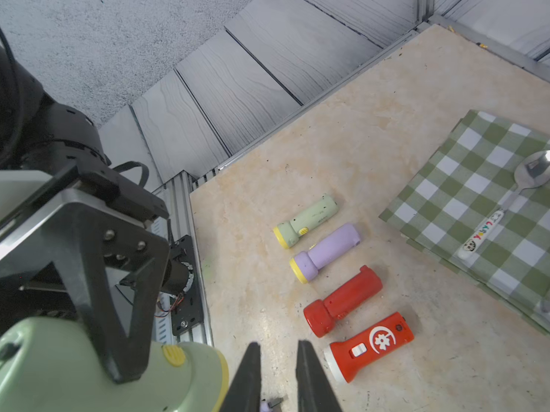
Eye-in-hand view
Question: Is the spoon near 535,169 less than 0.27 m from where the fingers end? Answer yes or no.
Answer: No

